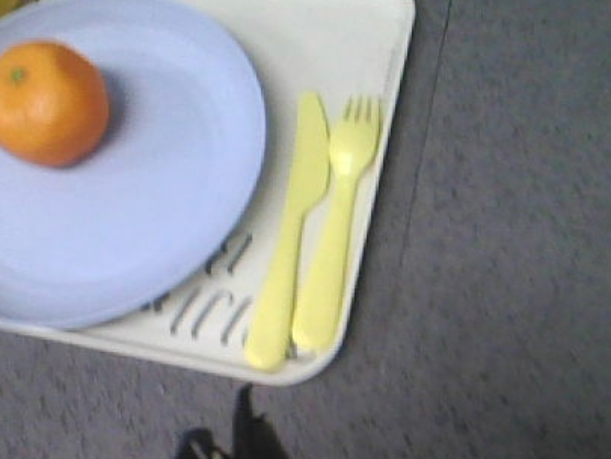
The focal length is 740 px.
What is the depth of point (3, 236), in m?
0.44
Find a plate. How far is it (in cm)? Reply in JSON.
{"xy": [24, 243], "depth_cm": 43.5}
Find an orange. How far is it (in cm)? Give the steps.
Pixel: (44, 104)
Endpoints: (43, 41), (43, 163)
Apparent size = 163 - 41 = 122 px
True size ≈ 6.6 cm
Depth = focal length · true size / apparent size = 740 · 6.6 / 122 = 40.0 cm
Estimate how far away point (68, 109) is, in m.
0.40
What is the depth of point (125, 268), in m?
0.42
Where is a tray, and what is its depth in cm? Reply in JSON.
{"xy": [326, 29], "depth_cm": 44.6}
